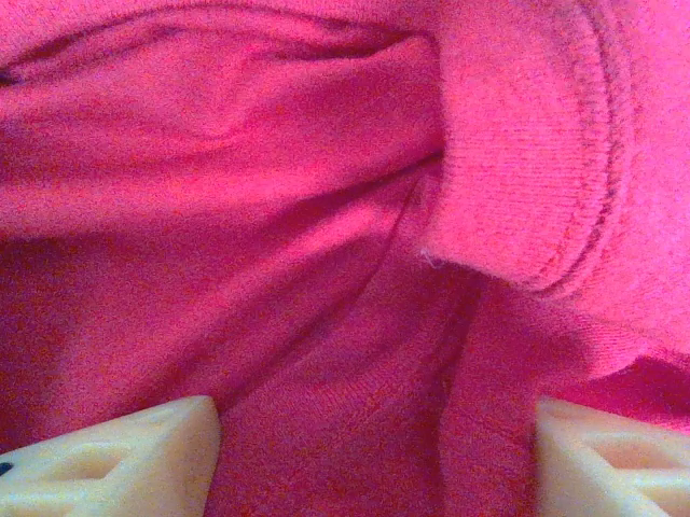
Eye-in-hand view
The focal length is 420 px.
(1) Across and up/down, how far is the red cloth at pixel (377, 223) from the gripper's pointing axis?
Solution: 0.4 centimeters to the right / 3.9 centimeters up.
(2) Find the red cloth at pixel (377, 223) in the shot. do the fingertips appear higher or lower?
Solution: Lower.
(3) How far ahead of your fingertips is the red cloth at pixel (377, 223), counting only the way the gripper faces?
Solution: 1.6 centimeters.
